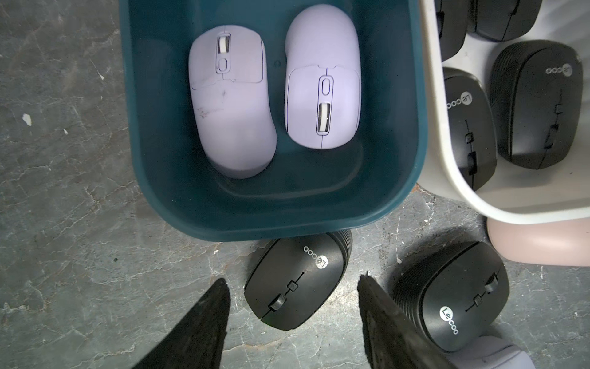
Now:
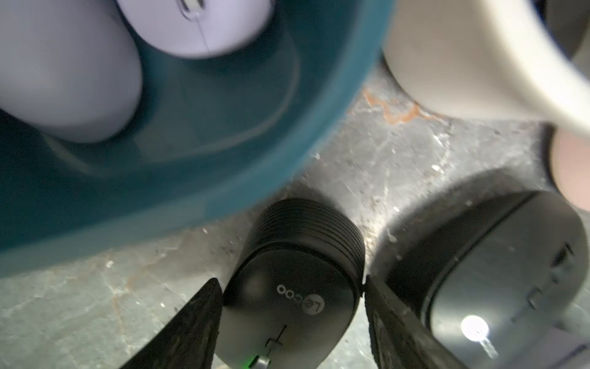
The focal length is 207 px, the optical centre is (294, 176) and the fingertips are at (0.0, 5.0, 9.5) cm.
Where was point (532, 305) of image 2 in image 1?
[476, 303]
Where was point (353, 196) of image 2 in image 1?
[378, 230]
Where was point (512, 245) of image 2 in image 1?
[465, 268]
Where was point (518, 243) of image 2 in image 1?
[468, 268]
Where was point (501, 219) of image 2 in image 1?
[460, 254]
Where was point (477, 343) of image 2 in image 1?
[447, 322]
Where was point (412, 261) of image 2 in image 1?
[411, 274]
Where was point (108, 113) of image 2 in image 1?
[256, 167]
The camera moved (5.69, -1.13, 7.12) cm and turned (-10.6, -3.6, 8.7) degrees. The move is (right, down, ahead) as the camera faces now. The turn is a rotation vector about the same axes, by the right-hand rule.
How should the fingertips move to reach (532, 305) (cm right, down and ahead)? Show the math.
Same point in image 1: (476, 303)
Lens distortion: small, but non-square pixels can throw off triangulation
Depth by eye ≈ 8.6 cm
Right of the camera ≈ 10.0 cm
Down from the camera ≈ 5.1 cm
From the fingertips = (right, down, depth) - fingertips = (10.0, 5.1, 8.6) - (0.0, 5.0, 9.5) = (10.0, 0.1, -0.9) cm
Between the fingers? no
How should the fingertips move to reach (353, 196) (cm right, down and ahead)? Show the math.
Same point in image 1: (378, 230)
Lens distortion: small
With the camera's turn undone = (378, 230) rotated by (10.6, 3.6, -8.7) degrees = (396, 177)
Parallax in x = 396 - 353 = 43 px
Pixels from centre = 396 - 294 = 102 px
Depth = (focal length × move right - pixels from centre × move ahead) / parallax = (207 × 5.69 - 102 × 7.12) / 43 = (1177.83 - 726.24) / 43 = 451.59 / 43 = 10.5 cm
Right of the camera = (x - centre x) × depth / focal length = (353 - 294) × 10.5 / 207 = 3.0 cm
Down from the camera = (y - centre y) × depth / focal length = (196 - 176) × 10.5 / 207 = 1.0 cm
From the fingertips = (right, down, depth) - fingertips = (3.0, 1.0, 10.5) - (0.0, 5.0, 9.5) = (3.0, -4.0, 1.0) cm
Between the fingers? no
